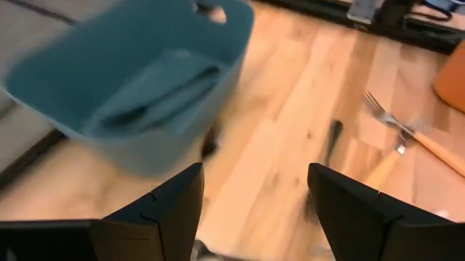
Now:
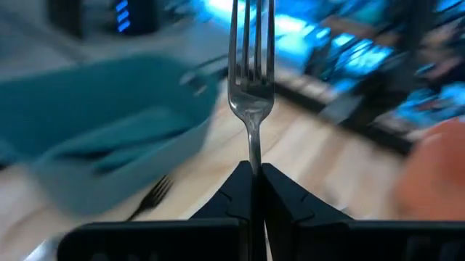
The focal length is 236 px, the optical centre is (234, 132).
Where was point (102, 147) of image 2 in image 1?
[137, 105]
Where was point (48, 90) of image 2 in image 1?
[67, 57]
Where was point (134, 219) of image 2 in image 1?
[202, 166]
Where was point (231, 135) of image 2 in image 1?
[259, 63]
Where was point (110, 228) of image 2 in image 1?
on the gripper
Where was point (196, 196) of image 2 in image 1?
[249, 132]
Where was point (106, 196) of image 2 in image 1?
[175, 153]
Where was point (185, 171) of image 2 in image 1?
[229, 111]
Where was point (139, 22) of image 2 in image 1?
out of view
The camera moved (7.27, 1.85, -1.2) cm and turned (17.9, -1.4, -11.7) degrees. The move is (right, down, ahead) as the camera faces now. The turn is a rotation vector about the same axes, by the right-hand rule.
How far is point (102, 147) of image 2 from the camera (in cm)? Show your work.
Match in image 1: (137, 105)
Lens distortion: small
Corrected for the turn = (137, 105) rotated by (-17.9, 1.4, 11.7) degrees = (144, 160)
Shift in x = 144 − 102 = 42 px
Pixels from centre = 144 − 234 = -90 px
Depth = (focal length × move right − pixels from centre × move ahead) ÷ shift = (236 × 7.27 − (-90) × (-1.2)) ÷ 42 = (1715.72 − 108) ÷ 42 = 1607.72 ÷ 42 = 38.3 cm
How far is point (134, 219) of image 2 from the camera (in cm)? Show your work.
Match in image 1: (202, 166)
Lens distortion: small
Corrected for the turn = (202, 166) rotated by (-17.9, 1.4, 11.7) degrees = (190, 239)
Shift in x = 190 − 134 = 56 px
Pixels from centre = 190 − 234 = -44 px
Depth = (focal length × move right − pixels from centre × move ahead) ÷ shift = (236 × 7.27 − (-44) × (-1.2)) ÷ 56 = (1715.72 − 52.8) ÷ 56 = 1662.92 ÷ 56 = 29.7 cm
